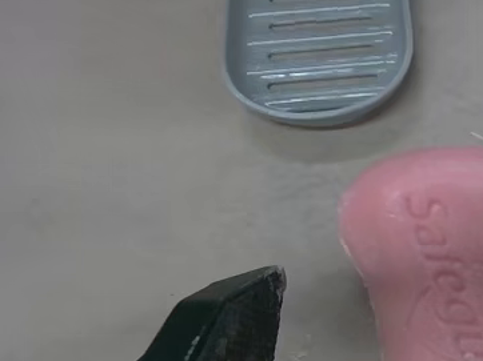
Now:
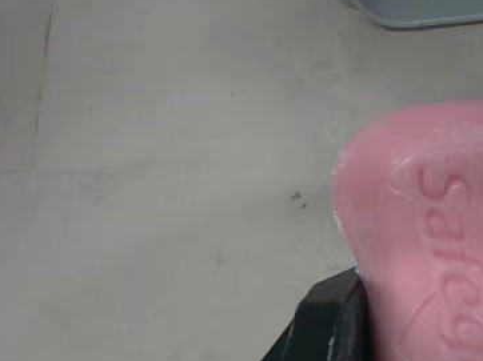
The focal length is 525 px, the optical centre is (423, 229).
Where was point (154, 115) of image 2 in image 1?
out of view
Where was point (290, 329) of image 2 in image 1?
on the gripper
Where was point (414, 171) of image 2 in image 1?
moved
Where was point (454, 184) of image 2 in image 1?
moved
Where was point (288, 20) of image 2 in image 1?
out of view
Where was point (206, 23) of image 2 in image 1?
out of view
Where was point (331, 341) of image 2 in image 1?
on the gripper
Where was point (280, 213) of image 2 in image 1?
out of view
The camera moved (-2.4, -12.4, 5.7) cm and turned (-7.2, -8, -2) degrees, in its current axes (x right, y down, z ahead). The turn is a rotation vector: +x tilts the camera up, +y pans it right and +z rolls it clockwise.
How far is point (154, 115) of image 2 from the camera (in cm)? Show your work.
Same point in image 1: out of view, so can't triangulate
Depth by eye ≈ 13.2 cm
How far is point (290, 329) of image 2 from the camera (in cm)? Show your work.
Same point in image 1: it moves with the camera, so can't triangulate
Depth by eye ≈ 7.5 cm
